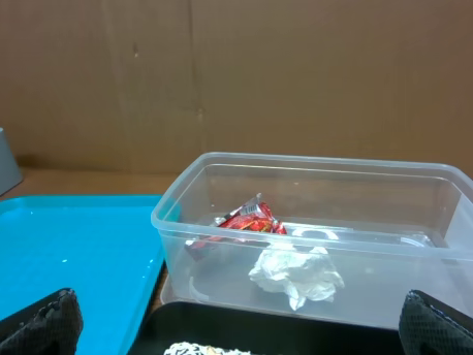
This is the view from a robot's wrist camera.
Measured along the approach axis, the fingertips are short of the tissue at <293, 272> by 16.6 cm.
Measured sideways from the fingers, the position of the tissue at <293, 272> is 4.8 cm right.
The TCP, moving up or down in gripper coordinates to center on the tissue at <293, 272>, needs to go 12.3 cm down.
